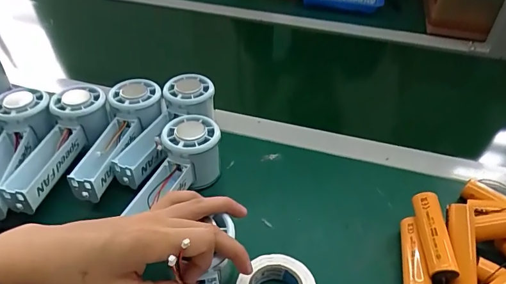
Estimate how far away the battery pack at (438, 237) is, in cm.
31.7
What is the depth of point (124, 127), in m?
0.38
